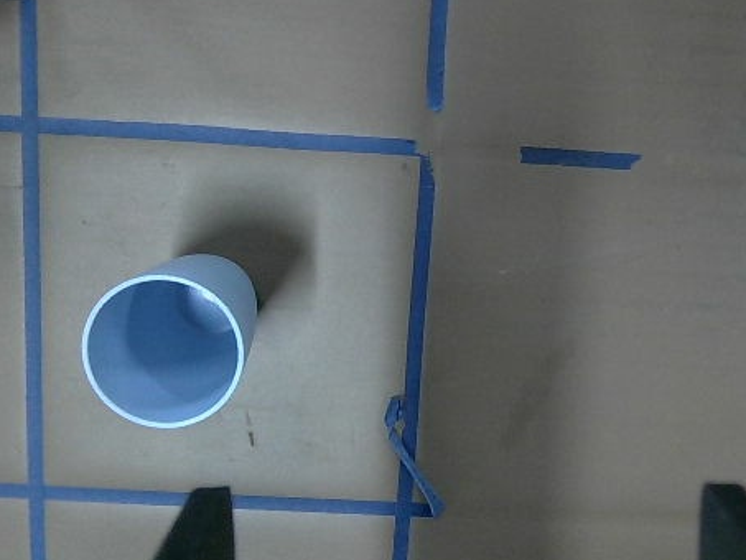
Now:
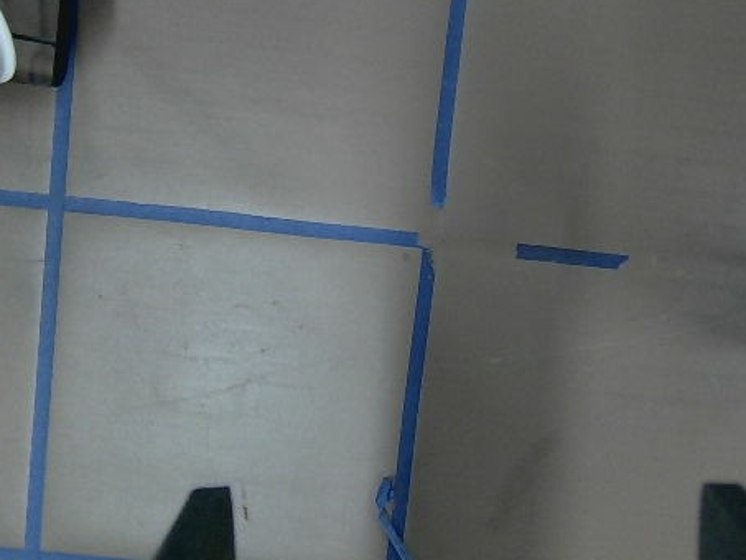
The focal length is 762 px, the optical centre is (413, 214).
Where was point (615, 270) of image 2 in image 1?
[627, 171]
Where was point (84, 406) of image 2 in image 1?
[77, 336]
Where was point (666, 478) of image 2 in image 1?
[685, 386]
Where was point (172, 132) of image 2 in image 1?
[146, 43]
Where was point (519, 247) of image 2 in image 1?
[523, 151]
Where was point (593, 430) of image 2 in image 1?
[608, 340]
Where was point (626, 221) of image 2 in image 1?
[638, 118]
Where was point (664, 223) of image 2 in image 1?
[678, 118]
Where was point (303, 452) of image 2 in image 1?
[307, 374]
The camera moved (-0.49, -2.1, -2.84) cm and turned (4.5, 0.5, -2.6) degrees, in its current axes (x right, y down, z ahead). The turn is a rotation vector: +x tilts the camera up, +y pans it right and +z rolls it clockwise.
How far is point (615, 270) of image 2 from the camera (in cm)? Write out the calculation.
In image 1: (627, 171)
Lens distortion: small
With the camera's turn undone = (627, 171) rotated by (-4.5, -0.5, 2.6) degrees = (620, 240)
Parallax in y = 240 - 270 = -30 px
Pixels from centre = 240 - 214 = 26 px
Depth = (focal length * move down - pixels from centre * move ahead) / parallax = (762 * (-2.1) - 26 * (-2.84)) / (-30) = (-1600.2 - (-73.84)) / (-30) = -1526.36 / (-30) = 50.9 cm
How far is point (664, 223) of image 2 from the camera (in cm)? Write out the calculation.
In image 1: (678, 118)
Lens distortion: small
With the camera's turn undone = (678, 118) rotated by (-4.5, -0.5, 2.6) degrees = (672, 190)
Parallax in y = 190 - 223 = -33 px
Pixels from centre = 190 - 214 = -24 px
Depth = (focal length * move down - pixels from centre * move ahead) / parallax = (762 * (-2.1) - (-24) * (-2.84)) / (-33) = (-1600.2 - 68.16) / (-33) = -1668.36 / (-33) = 50.6 cm
